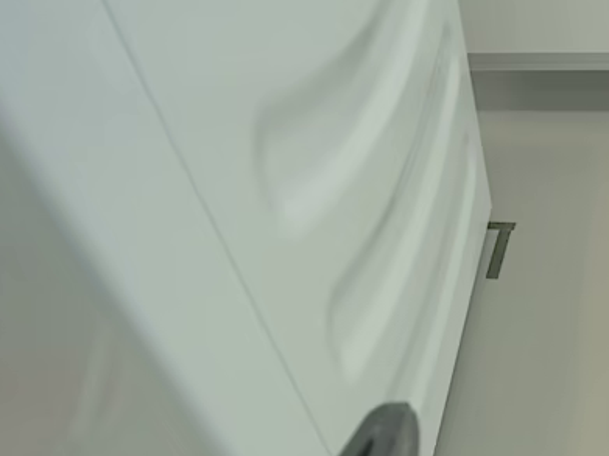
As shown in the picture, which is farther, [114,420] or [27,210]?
[114,420]

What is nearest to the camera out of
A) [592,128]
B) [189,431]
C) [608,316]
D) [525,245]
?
[189,431]

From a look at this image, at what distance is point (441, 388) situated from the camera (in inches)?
22.16

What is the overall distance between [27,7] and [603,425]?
1.522 ft

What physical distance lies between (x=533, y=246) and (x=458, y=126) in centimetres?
14.9

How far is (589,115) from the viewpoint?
89.3 centimetres

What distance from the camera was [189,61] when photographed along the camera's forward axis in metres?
0.299

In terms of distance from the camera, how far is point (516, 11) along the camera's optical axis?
827 millimetres

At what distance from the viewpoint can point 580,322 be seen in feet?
2.092

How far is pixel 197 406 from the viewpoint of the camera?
28.7 centimetres

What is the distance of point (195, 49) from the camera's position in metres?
0.304

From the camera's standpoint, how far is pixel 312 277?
375 millimetres

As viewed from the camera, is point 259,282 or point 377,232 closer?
point 259,282

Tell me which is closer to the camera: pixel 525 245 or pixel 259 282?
pixel 259 282

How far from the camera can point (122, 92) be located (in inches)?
10.42

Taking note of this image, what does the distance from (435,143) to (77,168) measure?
1.297 ft

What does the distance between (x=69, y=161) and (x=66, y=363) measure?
0.254ft

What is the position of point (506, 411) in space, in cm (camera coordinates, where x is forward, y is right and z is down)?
(58.0, 15.1, 13.9)

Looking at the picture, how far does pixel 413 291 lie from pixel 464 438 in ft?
0.457

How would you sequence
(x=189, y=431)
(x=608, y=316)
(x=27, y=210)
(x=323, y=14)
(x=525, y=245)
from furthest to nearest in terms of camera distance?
(x=525, y=245)
(x=608, y=316)
(x=323, y=14)
(x=189, y=431)
(x=27, y=210)

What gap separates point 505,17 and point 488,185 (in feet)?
0.556

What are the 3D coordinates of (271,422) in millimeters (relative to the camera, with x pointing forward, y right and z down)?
(328, -16, 80)

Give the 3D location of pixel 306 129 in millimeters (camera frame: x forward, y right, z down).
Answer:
(382, 2, -44)
